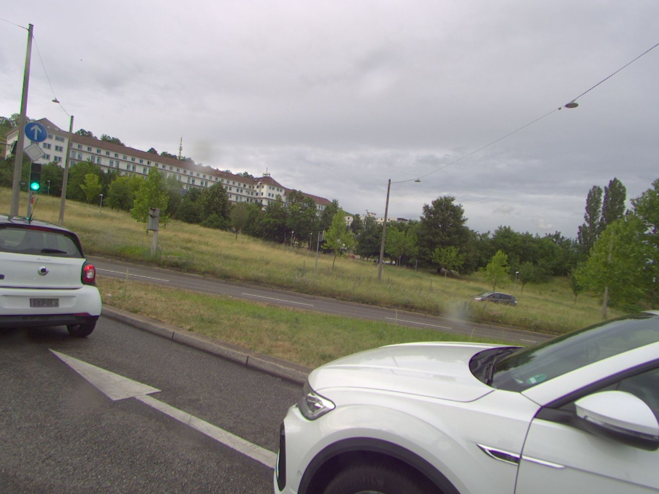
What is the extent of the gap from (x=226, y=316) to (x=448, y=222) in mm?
70634

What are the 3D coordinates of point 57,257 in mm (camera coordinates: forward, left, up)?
(5053, 3414, -129)

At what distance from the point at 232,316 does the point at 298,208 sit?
71.0m

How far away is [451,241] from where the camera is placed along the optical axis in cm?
7449

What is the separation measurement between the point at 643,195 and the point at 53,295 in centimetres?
3431

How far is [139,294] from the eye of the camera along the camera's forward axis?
10.1 m

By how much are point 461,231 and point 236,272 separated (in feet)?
203

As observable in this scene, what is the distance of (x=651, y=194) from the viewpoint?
26781 mm

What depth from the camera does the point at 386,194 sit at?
43.1 meters

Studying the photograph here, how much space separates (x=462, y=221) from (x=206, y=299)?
7182cm

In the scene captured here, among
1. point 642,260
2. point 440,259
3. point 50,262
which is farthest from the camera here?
point 440,259

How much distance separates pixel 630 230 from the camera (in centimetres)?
2653

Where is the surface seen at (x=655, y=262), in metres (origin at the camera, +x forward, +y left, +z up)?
(28.57, -22.65, -1.03)

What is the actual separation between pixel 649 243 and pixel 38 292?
34.5m

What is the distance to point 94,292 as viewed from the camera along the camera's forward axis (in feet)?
18.1

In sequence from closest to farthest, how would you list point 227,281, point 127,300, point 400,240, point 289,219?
point 127,300
point 227,281
point 400,240
point 289,219

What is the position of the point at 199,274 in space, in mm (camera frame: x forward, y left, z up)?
(20483, 6615, -1361)

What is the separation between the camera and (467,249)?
77047 mm

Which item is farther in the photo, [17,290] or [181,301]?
[181,301]

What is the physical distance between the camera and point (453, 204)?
76654mm

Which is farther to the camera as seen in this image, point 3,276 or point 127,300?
point 127,300

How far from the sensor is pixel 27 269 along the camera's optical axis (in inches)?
189
